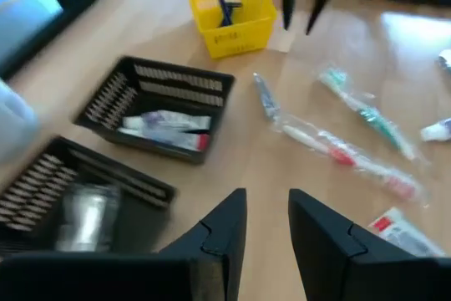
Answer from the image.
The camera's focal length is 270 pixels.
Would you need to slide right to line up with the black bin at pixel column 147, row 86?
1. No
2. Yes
1. No
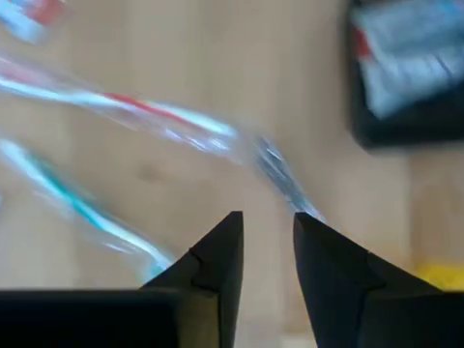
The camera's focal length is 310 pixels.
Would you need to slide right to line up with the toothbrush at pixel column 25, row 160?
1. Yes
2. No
2. No
